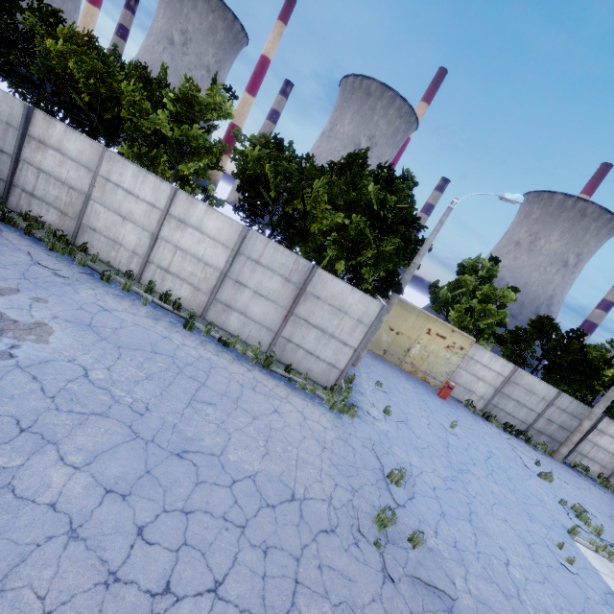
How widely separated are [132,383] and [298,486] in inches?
165

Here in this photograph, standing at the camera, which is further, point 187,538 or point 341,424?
point 341,424

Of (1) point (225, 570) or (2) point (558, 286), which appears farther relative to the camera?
(2) point (558, 286)

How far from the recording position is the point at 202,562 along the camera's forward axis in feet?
14.0

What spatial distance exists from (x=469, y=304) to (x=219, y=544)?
28.8 meters

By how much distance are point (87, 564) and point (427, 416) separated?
13445 millimetres

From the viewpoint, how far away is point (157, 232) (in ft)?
35.5

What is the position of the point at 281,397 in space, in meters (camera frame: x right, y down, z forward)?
(-0.76, 2.72, 9.21)

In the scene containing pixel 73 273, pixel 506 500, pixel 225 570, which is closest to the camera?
pixel 225 570

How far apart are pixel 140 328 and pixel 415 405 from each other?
1237 cm

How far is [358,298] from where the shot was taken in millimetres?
10602

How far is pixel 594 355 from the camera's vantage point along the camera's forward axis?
896 inches

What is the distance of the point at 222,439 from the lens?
6.49 metres

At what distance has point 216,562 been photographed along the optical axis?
436 centimetres

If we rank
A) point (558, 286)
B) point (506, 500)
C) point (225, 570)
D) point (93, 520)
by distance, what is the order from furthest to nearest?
point (558, 286), point (506, 500), point (225, 570), point (93, 520)

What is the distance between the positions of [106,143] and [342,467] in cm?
1664

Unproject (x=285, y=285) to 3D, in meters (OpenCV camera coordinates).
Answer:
(-0.77, -0.77, 10.97)

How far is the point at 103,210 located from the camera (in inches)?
431

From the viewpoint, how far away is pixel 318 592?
470cm

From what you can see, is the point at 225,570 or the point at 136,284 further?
the point at 136,284

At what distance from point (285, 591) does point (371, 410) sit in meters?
7.59

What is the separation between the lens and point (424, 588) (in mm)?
5727

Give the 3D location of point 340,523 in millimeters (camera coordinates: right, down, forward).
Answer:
(657, 4294, 6094)
